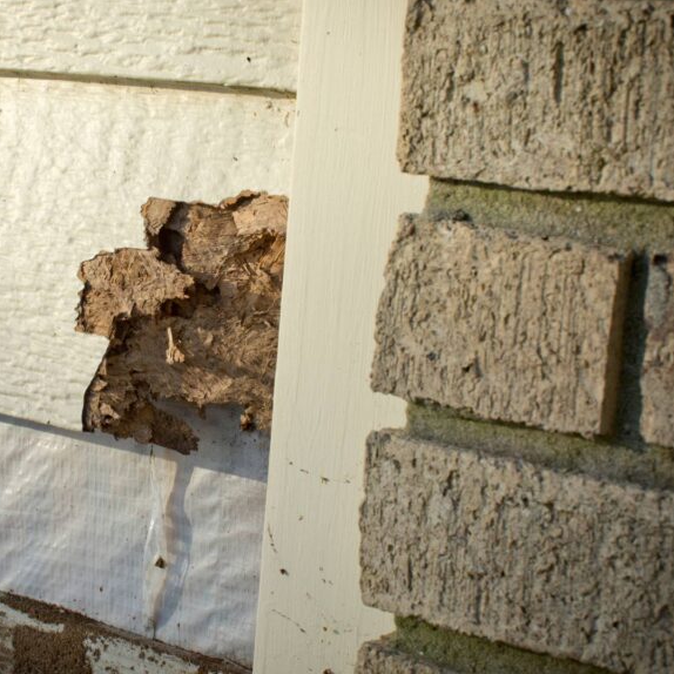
### Depth comparison between the brick at (501, 324) and pixel (204, 39): which is farther? Tell me briefly.
That's pixel (204, 39).

### Estimate depth: pixel (485, 493). Measure in cm. Tell me briefly.
About 59.3 centimeters.

### From the viewpoint of this shot, is pixel (649, 351) under 80 centimeters away? Answer yes or no.
Yes

### Next, the distance between the brick at (501, 324) and pixel (649, 351). Measure in cm. Tell me briefly.
approx 5.4 centimeters

### What's the 3D distance pixel (204, 39) to pixel (485, 493)? Measure in cm. Tell me briefly.
roughly 24.2 centimeters

### What is the depth value of pixel (58, 247)? Measure in cm. Tell me briefly.
It's 74.1 centimeters away.

